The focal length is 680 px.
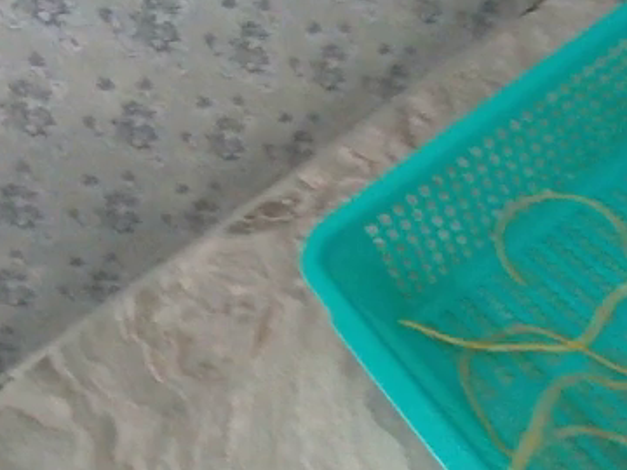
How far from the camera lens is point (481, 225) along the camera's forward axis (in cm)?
47.4

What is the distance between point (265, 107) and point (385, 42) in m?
0.132

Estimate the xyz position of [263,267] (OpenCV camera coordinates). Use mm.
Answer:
(-41, 27, 557)

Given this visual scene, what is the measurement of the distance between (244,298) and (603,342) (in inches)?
10.49

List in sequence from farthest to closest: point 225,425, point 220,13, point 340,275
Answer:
point 220,13
point 225,425
point 340,275

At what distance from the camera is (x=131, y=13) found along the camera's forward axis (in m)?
0.507

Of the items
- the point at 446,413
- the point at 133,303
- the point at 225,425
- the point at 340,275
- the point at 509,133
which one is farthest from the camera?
the point at 133,303

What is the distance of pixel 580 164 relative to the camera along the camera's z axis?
19.29 inches

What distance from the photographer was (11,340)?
0.629 metres

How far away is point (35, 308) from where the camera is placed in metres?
0.622

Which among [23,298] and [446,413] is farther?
[23,298]

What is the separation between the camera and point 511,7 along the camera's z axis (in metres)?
0.703

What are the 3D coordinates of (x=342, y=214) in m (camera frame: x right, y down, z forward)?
(0.018, -0.012, 0.423)

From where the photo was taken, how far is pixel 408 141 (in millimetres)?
588

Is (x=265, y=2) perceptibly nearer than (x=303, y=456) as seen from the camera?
No

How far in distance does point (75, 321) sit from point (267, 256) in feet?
0.736

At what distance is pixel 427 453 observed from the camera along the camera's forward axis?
0.425 m

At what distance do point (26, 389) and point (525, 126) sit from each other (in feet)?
1.454

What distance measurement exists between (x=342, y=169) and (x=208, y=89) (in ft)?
0.434

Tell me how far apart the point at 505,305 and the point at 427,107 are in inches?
8.46

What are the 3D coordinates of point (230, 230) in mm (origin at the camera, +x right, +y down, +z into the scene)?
(-72, -3, 593)

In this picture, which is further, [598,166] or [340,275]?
[598,166]

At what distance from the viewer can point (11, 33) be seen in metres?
0.472
